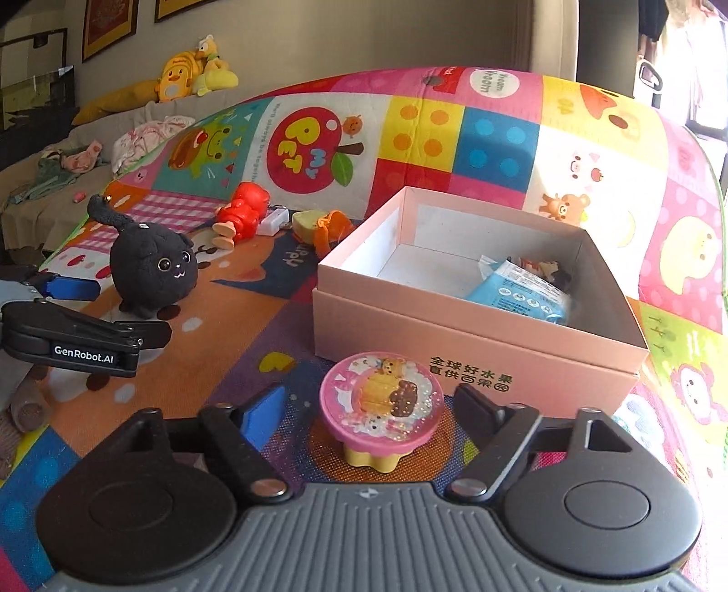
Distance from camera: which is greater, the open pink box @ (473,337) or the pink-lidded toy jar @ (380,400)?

the open pink box

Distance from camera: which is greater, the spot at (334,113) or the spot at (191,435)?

the spot at (334,113)

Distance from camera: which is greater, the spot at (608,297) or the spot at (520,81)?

the spot at (520,81)

